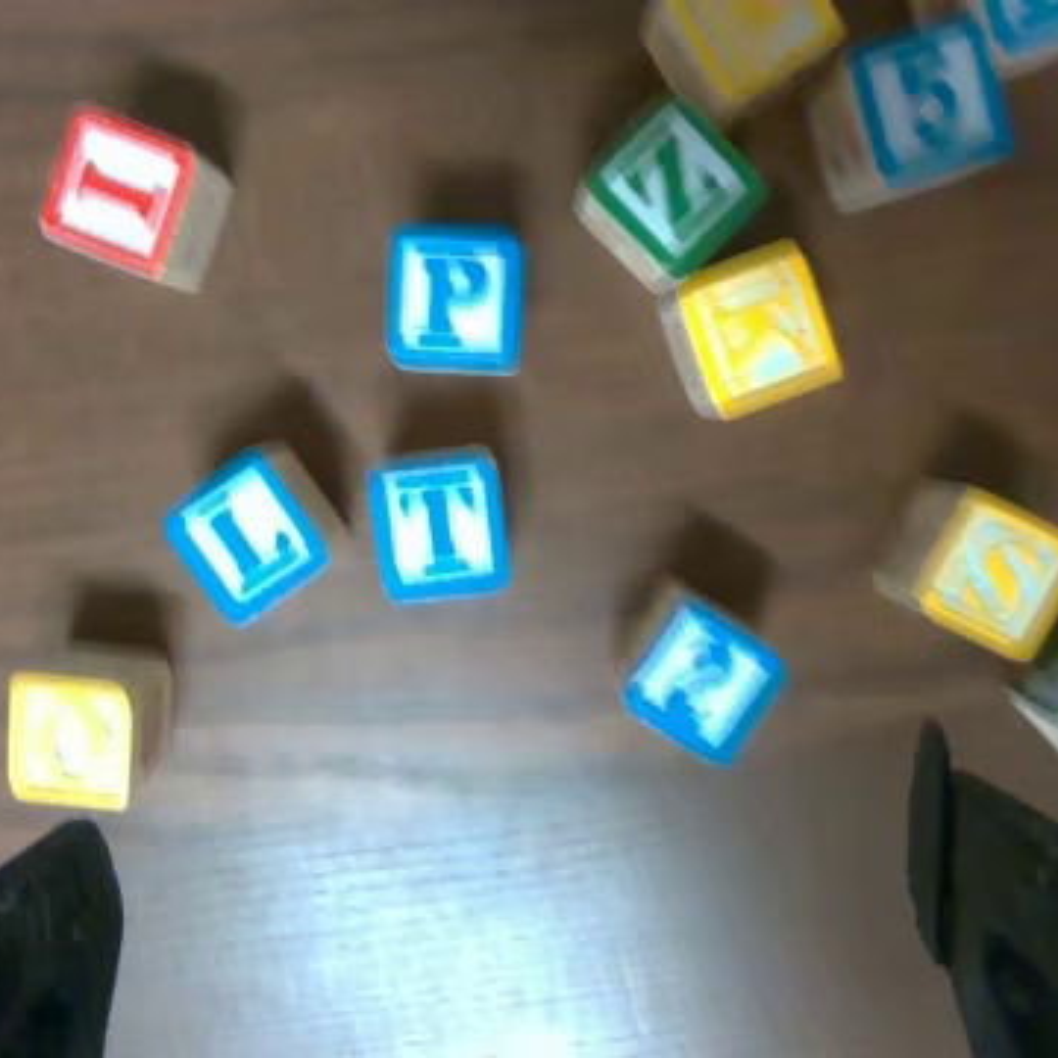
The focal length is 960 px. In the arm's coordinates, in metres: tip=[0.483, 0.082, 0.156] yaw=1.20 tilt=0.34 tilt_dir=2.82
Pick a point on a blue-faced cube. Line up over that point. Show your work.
Blue-faced cube: at (442, 524)
Where the gripper would land: (500, 601)
Offset right in the image ≈ -0.013 m
Offset up in the image ≈ 0.023 m
Image right, in the arm's axes = (cos(yaw), sin(yaw)) = (cos(1.20), sin(1.20)) = (0.362, 0.932)
Image up, in the arm's axes = (-sin(yaw), cos(yaw)) = (-0.932, 0.362)
Move = offset right × image right + offset up × image up = -0.013 × (0.362, 0.932) + 0.023 × (-0.932, 0.362) = (-0.026, -0.004) m
New position = tip + move = (0.483, 0.082) + (-0.026, -0.004) = (0.457, 0.078) m
Length of the move = √((-0.026)² + (-0.004)²) = 0.026 m
Already lined up (within 0.02 m)? 0.026 ≥ 0.02, so no
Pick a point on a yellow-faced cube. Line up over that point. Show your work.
Yellow-faced cube: at (983, 562)
Where the gripper would land: (500, 601)
Offset right in the image ≈ 0.114 m
Offset up in the image ≈ 0.015 m
Image right, in the arm's axes = (cos(yaw), sin(yaw)) = (cos(1.20), sin(1.20)) = (0.362, 0.932)
Image up, in the arm's axes = (-sin(yaw), cos(yaw)) = (-0.932, 0.362)
Move = offset right × image right + offset up × image up = 0.114 × (0.362, 0.932) + 0.015 × (-0.932, 0.362) = (0.027, 0.112) m
New position = tip + move = (0.483, 0.082) + (0.027, 0.112) = (0.510, 0.194) m
Length of the move = √(0.027² + 0.112²) = 0.115 m
Already lined up (within 0.02 m)? 0.115 ≥ 0.02, so no
